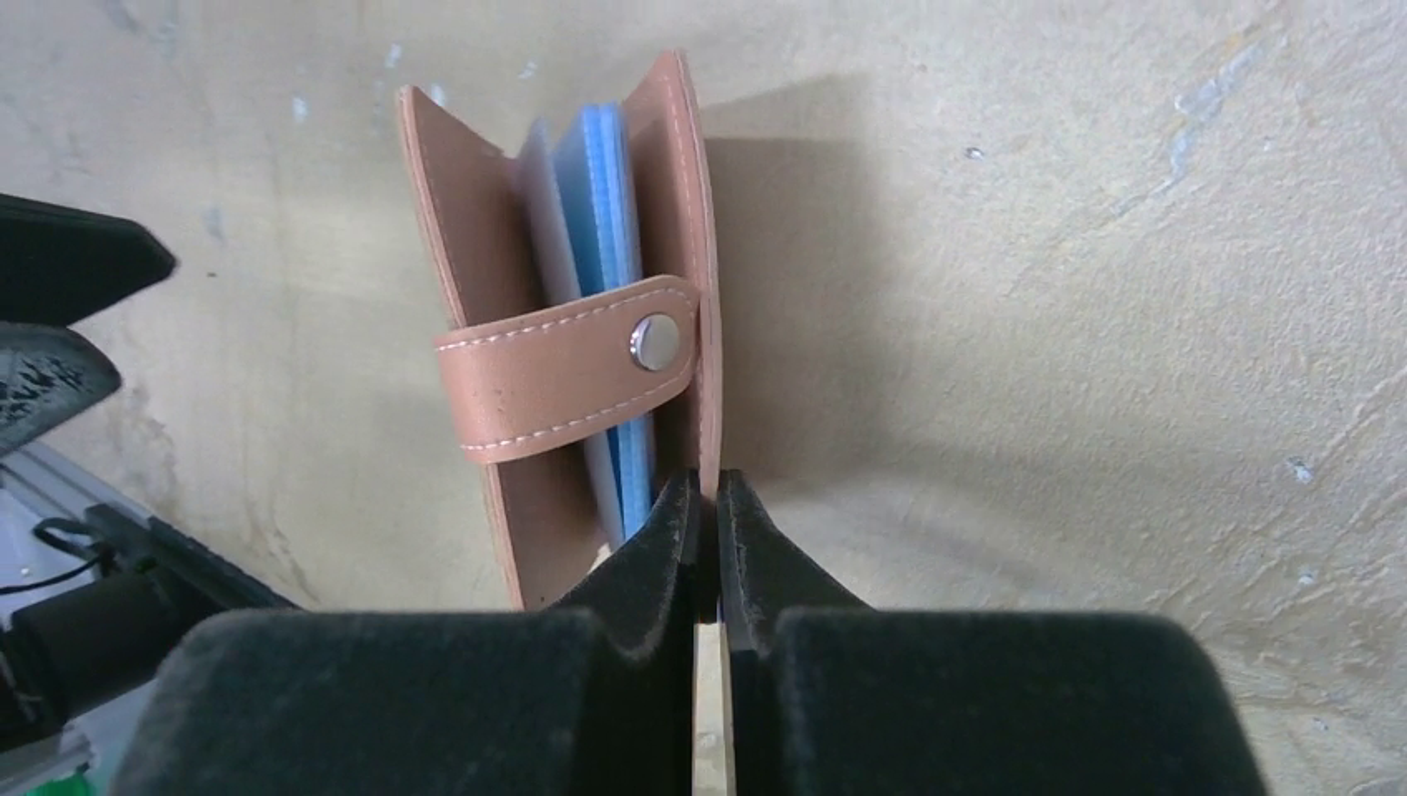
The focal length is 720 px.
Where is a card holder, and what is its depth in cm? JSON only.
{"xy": [550, 382], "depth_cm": 11.2}
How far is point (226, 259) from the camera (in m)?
0.293
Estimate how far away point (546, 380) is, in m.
0.111
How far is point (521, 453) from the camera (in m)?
0.113
